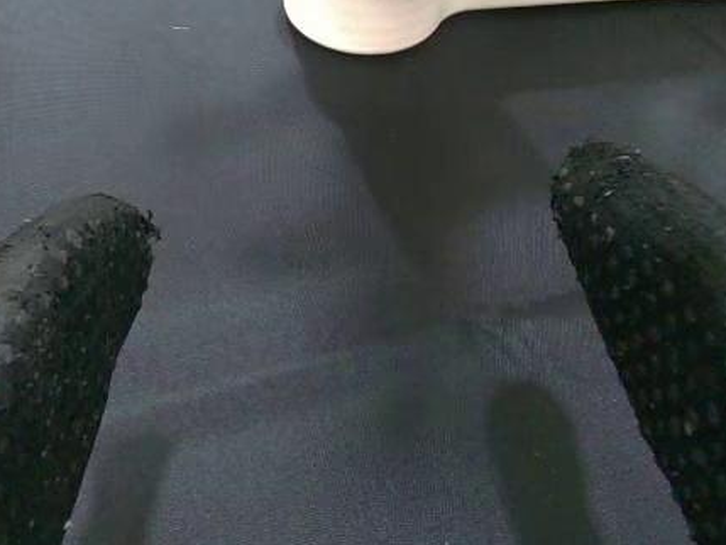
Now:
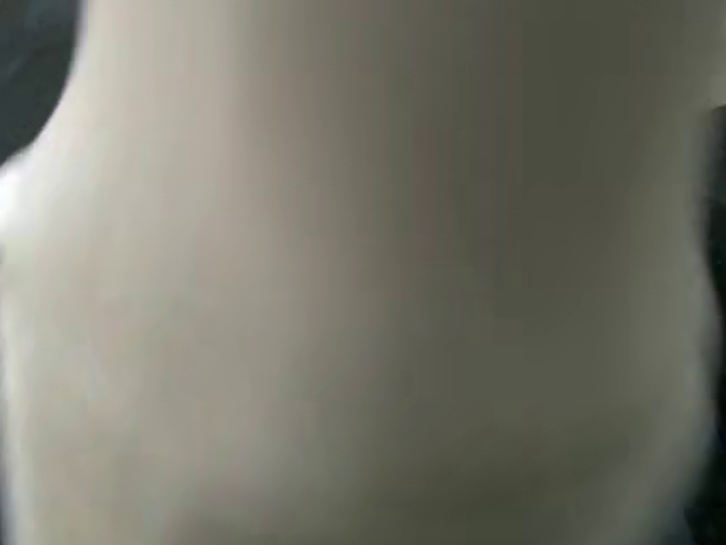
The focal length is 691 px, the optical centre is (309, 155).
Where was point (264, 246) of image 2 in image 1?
out of view
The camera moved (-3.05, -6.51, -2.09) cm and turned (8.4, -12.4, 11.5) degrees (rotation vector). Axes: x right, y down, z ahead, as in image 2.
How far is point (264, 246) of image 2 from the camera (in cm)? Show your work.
Same point in image 1: out of view, so can't triangulate
Depth ~ 6.1 cm
